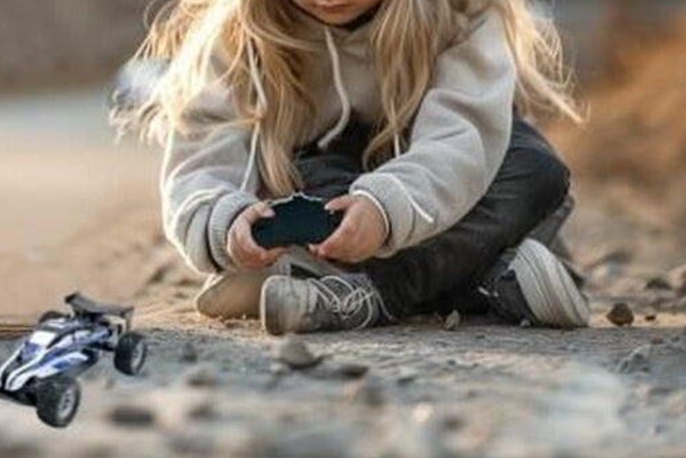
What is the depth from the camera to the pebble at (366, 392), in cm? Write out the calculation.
Opposite edges: (349, 395), (385, 395)
Physical span parallel to the image plane ≈ 5.1 cm
Apparent span = 385 - 349 = 36 px
Focal length ≈ 1900 px
Distance = focal length * physical span / apparent span = 1900 * 5.1 / 36 = 269.2 cm
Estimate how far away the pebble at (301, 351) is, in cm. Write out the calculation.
Opposite edges: (276, 356), (322, 357)
Physical span parallel to the image plane ≈ 7.3 cm
Apparent span = sqrt((322 - 276)^2 + (357 - 356)^2) = 46 px
Distance = focal length * physical span / apparent span = 1900 * 7.3 / 46 = 301.5 cm
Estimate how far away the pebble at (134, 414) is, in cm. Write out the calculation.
Opposite edges: (107, 413), (156, 418)
Physical span parallel to the image plane ≈ 6.5 cm
Apparent span = sqrt((156 - 107)^2 + (418 - 413)^2) = 49 px
Distance = focal length * physical span / apparent span = 1900 * 6.5 / 49 = 252.0 cm
